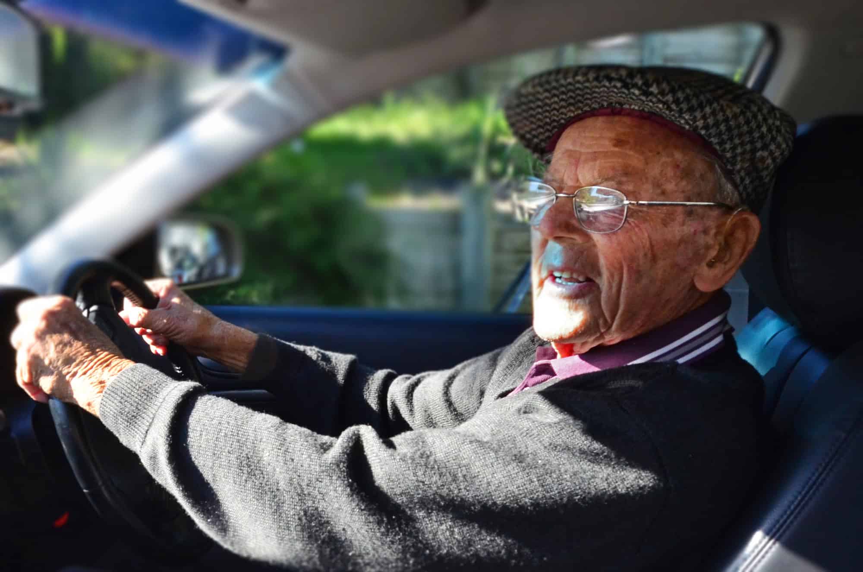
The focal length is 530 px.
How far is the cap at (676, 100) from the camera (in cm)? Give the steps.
Endpoints: (511, 91), (787, 156)
Physical size ≈ 28.6 cm
Size in the image = √((787 − 511)² + (156 − 91)²) = 284 px
Distance = focal length × physical size / size in the image = 530 × 28.6 / 284 = 53.4 cm
